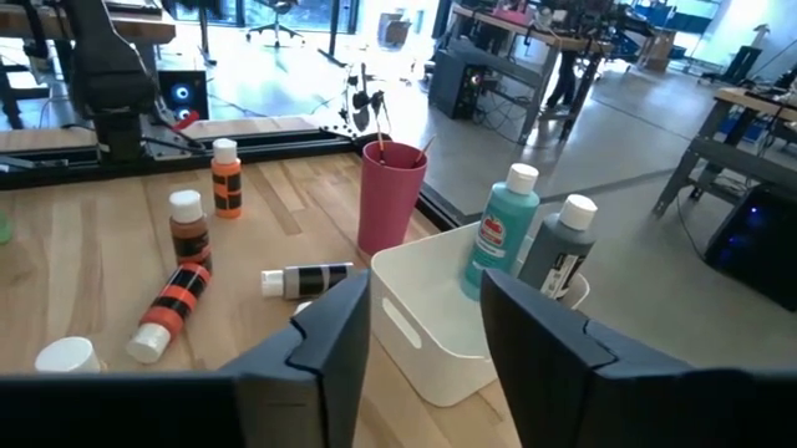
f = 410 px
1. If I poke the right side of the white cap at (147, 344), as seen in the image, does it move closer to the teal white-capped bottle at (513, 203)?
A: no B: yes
A
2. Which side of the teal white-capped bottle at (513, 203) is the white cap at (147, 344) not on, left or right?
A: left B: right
B
